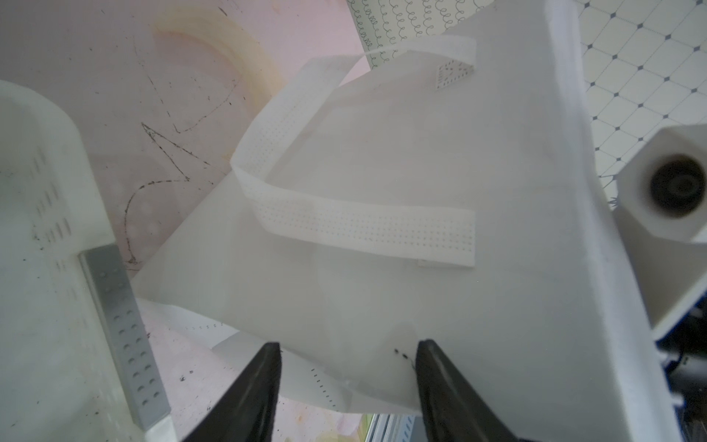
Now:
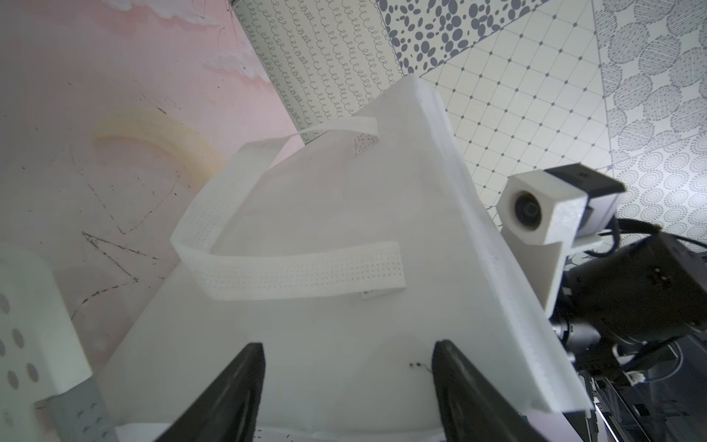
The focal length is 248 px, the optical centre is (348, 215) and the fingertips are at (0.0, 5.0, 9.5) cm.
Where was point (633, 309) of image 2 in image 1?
out of view
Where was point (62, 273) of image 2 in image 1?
[123, 157]
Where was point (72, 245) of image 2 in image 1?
[132, 133]
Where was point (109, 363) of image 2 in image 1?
[161, 248]
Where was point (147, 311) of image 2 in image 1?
[196, 212]
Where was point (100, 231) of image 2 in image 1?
[157, 125]
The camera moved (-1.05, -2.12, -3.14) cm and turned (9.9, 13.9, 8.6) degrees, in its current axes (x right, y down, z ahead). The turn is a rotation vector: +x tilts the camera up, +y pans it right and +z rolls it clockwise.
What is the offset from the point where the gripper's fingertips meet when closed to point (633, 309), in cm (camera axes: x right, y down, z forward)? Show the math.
Same point in image 1: out of view, so can't triangulate
Depth: about 16.3 cm
Right of the camera: about 18.7 cm
Down from the camera: about 5.8 cm
Offset = (right, down, depth) - fingertips = (18.7, 5.8, 16.3) - (0.0, 5.0, 9.5) = (18.7, 0.8, 6.8) cm
Would the fingertips close on that exact spot? no
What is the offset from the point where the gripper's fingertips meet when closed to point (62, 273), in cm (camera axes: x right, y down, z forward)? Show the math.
Same point in image 1: (123, 157)
Lens distortion: small
Without the rotation = (123, 157) rotated by (-9.9, -13.9, -8.6) degrees = (-21, 239)
Parallax in x = -21 - 62 = -83 px
Pixels from centre = -21 - 348 = -369 px
Depth = (focal length * move right - pixels from centre * move ahead) / parallax = (248 * (-1.05) - (-369) * (-3.14)) / (-83) = (-260.4 - 1158.66) / (-83) = -1419.06 / (-83) = 17.1 cm
Right of the camera: about -19.8 cm
Down from the camera: about 3.8 cm
Offset = (right, down, depth) - fingertips = (-19.8, 3.8, 17.1) - (0.0, 5.0, 9.5) = (-19.8, -1.2, 7.6) cm
Would the fingertips close on that exact spot? no
